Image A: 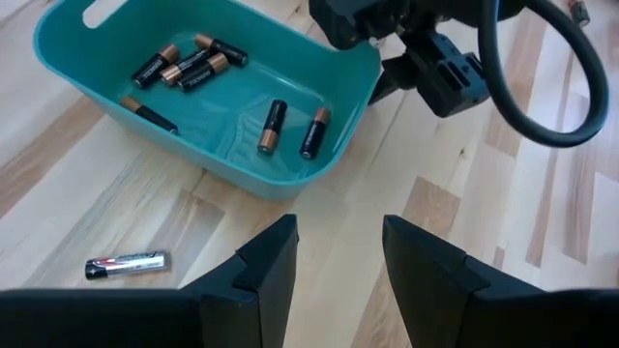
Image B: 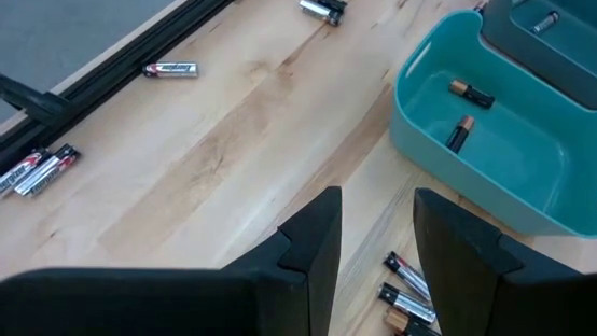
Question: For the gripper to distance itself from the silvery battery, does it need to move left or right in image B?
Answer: right

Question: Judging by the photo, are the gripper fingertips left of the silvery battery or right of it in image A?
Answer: right

